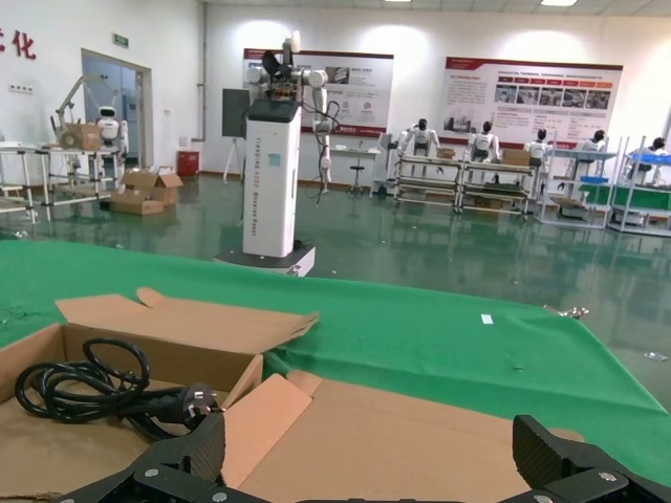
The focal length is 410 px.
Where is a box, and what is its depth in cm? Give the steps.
Location: (514, 157)
Opposite edges: (502, 155), (530, 159)
Size in the image = √((530 - 502)² + (159 - 155)²) = 28 px
Real size ≈ 36.6 cm
Distance = focal length × real size / size in the image = 410 × 36.6 / 28 = 535.9 cm
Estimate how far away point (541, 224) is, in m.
5.402
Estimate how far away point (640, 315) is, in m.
2.811
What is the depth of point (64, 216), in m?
4.379
